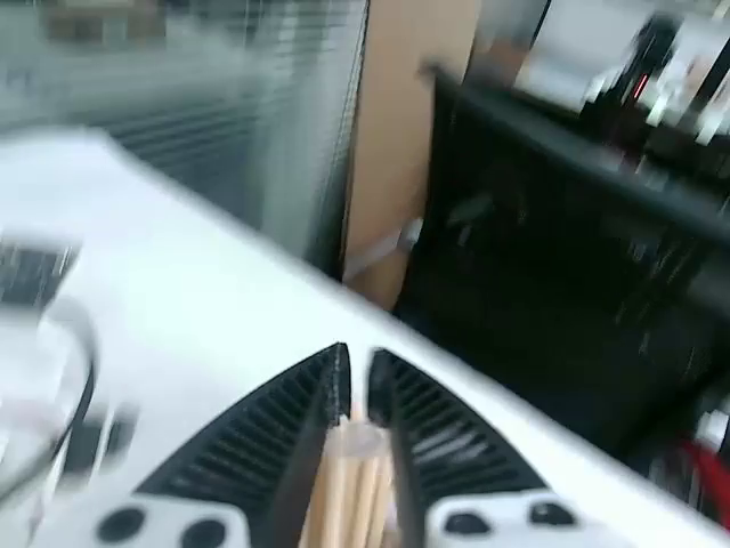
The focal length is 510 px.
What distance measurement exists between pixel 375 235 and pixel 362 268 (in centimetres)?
9.5

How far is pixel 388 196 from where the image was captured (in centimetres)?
114.3

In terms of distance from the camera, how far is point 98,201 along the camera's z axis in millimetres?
534

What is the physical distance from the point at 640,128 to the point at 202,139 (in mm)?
839

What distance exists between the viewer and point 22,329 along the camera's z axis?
207mm

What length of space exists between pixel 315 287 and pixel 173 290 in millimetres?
129

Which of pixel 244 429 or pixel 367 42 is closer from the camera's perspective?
pixel 244 429

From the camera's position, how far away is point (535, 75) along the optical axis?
145.0 cm

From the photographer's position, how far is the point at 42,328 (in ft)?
0.688

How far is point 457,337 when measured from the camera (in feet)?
2.373

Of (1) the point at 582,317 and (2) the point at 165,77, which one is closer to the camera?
(1) the point at 582,317

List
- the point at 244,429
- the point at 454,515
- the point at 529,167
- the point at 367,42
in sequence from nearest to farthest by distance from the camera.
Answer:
1. the point at 454,515
2. the point at 244,429
3. the point at 529,167
4. the point at 367,42

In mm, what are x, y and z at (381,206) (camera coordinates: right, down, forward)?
(11, -151, 1137)

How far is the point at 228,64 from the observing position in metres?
0.832

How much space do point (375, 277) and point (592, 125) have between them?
0.561m

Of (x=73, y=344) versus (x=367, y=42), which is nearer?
(x=73, y=344)

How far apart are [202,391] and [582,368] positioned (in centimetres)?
43.3

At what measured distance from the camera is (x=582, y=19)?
1743 millimetres

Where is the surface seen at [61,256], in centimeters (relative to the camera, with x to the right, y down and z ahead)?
(-13.7, -0.8, 22.5)

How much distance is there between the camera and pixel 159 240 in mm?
509

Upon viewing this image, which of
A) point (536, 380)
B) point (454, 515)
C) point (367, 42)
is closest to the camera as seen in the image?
point (454, 515)

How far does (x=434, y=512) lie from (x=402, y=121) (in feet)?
3.503

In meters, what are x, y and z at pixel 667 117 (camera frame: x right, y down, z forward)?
(0.583, -0.315, 1.032)
